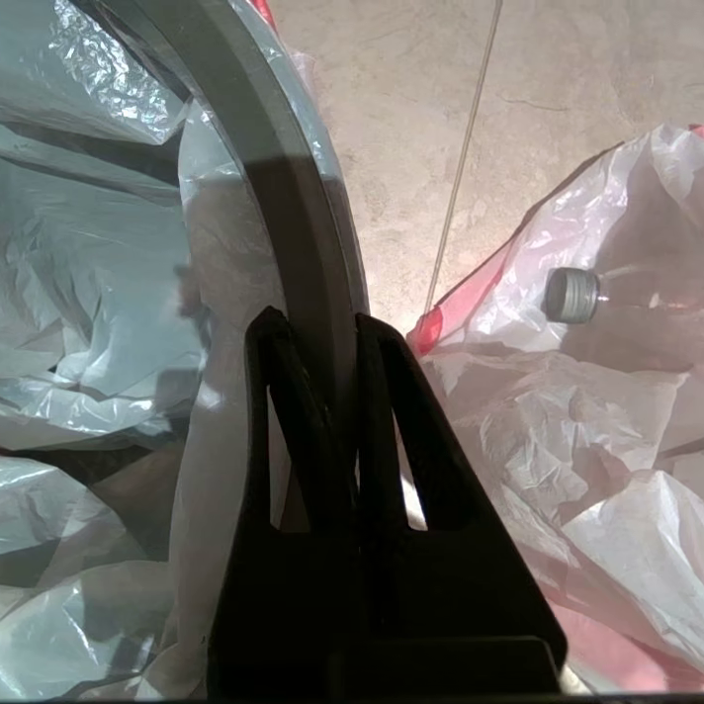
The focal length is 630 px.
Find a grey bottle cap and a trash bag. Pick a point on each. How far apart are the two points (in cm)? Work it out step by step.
Grey bottle cap: at (573, 283), depth: about 31.9 cm
Trash bag: at (683, 591), depth: about 14.2 cm
Difference across the image: about 10.6 cm
Depth difference = 31.9 - 14.2 = 17.7 cm
Distance = sqrt(difference across the image^2 + depth difference^2) = sqrt(10.6^2 + 17.7^2) = 20.6 cm
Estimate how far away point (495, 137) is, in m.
0.36
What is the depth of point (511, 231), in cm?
35.6
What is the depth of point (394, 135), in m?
0.36
